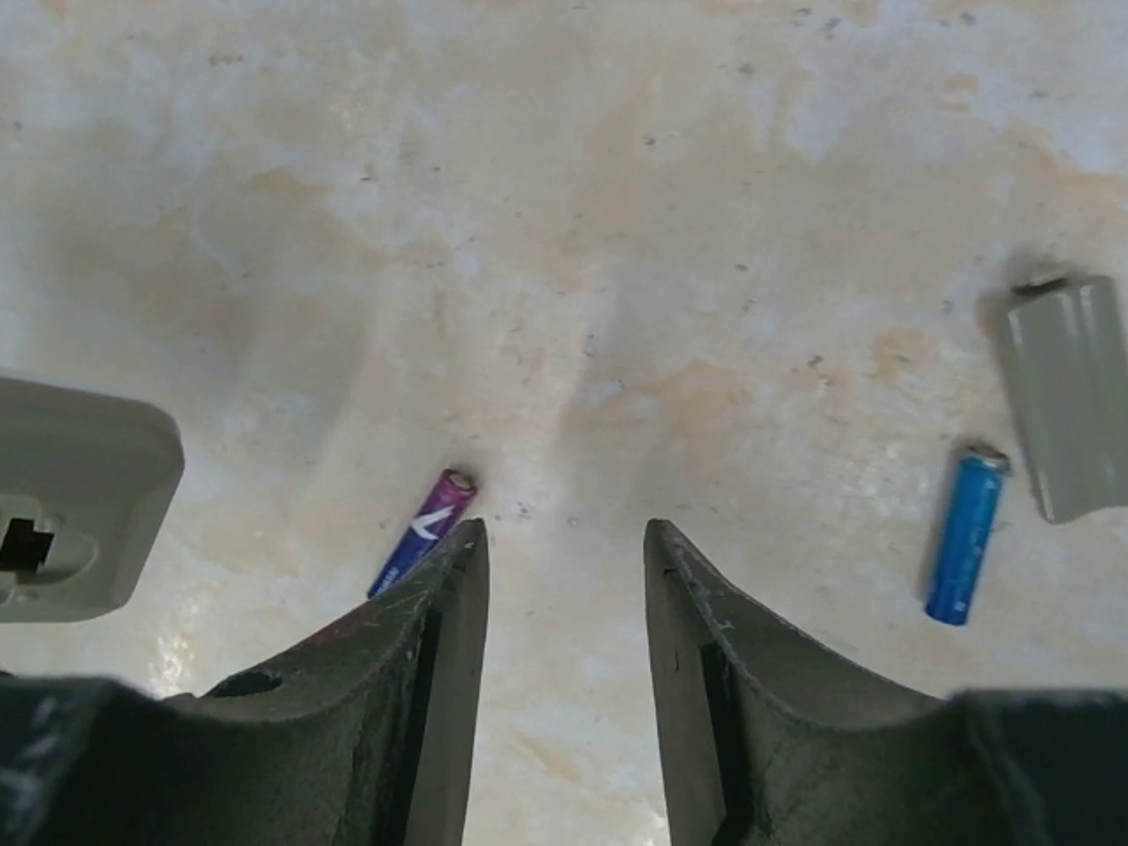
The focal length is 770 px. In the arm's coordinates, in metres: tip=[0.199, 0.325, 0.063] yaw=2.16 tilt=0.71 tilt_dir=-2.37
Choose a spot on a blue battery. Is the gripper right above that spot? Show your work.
Blue battery: pixel (984, 467)
Spot straight below the gripper: (599, 476)
Gap right in the picture ~ 0.089 m
Gap up in the picture ~ 0.008 m
Picture right, in the arm's axes = (cos(yaw), sin(yaw)) = (cos(2.16), sin(2.16)) = (-0.556, 0.831)
Picture up, in the arm's axes = (-sin(yaw), cos(yaw)) = (-0.831, -0.556)
Move = gap right * picture right + gap up * picture up = 0.089 * (-0.556, 0.831) + 0.008 * (-0.831, -0.556) = (-0.056, 0.070) m
Target = tip + move = (0.199, 0.325) + (-0.056, 0.070) = (0.143, 0.395) m
Distance to move = sqrt((-0.056)**2 + 0.070**2) = 0.090 m
Lined up (within 0.02 m)? 0.090 >= 0.02, so no
